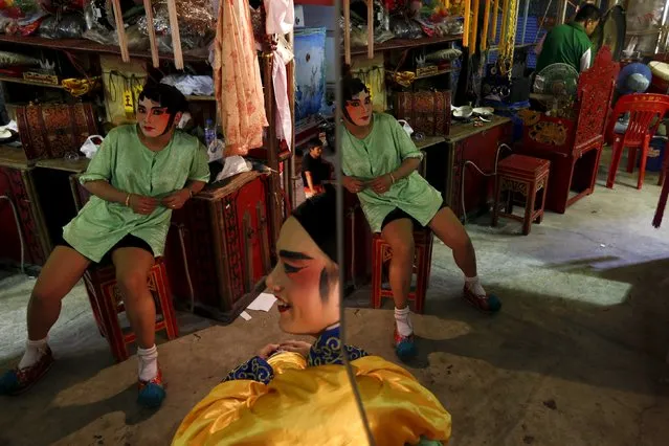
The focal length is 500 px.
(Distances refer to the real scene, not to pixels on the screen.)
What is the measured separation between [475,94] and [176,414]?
2.50 meters

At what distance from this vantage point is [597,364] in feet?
6.77

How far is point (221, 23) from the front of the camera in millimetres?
1888

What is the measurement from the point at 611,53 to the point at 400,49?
7.46 ft

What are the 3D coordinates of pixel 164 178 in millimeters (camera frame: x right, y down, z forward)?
(-647, -170, 1893)

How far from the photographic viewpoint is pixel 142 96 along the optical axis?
1672 millimetres

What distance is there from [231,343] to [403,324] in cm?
87

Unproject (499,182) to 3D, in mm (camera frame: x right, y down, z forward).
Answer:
(888, -216, 2660)

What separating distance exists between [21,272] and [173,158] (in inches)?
63.7

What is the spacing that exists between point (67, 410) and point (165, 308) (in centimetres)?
54

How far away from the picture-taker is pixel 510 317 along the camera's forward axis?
2311 millimetres

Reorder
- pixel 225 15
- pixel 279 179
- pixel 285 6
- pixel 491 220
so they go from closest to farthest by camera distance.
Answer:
pixel 285 6 → pixel 225 15 → pixel 279 179 → pixel 491 220

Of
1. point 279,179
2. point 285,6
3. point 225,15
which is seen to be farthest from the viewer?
point 279,179

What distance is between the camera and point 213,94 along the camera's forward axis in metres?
2.32

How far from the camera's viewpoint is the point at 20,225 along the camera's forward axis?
2.73 metres

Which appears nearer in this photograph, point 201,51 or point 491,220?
point 201,51

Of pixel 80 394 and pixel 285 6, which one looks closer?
pixel 285 6

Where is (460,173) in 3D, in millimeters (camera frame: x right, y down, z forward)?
(553, -219, 2182)

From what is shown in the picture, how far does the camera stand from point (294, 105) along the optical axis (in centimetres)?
141

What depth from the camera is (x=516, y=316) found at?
2.31 metres

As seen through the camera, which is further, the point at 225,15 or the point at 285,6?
the point at 225,15

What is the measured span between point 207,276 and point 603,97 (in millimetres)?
2905

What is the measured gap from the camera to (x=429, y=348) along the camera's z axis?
2135 mm
